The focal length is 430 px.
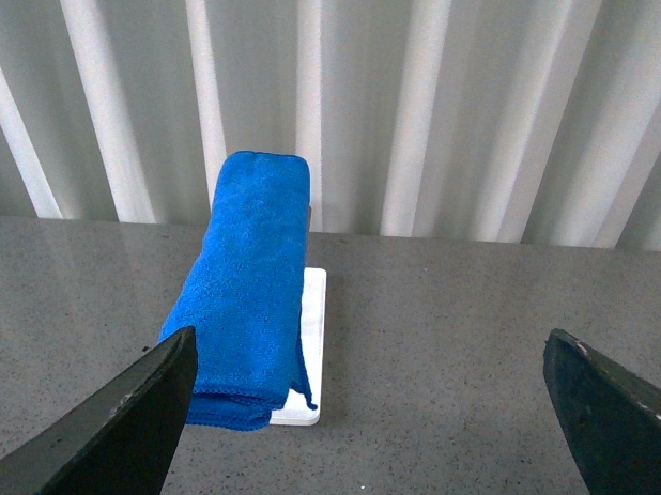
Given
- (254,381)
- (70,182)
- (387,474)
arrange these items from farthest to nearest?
1. (70,182)
2. (387,474)
3. (254,381)

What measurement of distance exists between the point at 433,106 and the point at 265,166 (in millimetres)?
261

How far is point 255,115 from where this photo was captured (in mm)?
633

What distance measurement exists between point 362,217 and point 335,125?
170 millimetres

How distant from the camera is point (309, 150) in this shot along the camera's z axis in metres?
0.643

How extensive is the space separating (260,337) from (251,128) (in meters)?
0.425

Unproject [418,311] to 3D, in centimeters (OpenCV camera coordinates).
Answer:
(11.3, 8.2, 54.6)

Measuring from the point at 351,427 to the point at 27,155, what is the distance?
2.015ft

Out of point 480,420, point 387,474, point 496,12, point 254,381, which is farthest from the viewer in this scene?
point 496,12

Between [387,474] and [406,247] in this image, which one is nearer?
[387,474]

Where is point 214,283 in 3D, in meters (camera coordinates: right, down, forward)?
(-0.089, 0.028, 0.327)

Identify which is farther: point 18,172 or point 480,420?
point 18,172

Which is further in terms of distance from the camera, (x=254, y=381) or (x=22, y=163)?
(x=22, y=163)

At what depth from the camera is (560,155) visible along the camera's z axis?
2.197 feet

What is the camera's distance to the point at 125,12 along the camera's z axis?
1.824 ft

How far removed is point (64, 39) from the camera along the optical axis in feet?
1.914

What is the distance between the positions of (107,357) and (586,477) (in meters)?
0.474

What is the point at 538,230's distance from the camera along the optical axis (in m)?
0.744

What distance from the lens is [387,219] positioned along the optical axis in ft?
2.321

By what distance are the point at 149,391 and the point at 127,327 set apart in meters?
0.470

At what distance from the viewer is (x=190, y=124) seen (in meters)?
0.647

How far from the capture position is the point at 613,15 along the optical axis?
0.559m

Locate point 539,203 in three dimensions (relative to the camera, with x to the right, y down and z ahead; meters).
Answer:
(0.350, -0.073, 0.714)
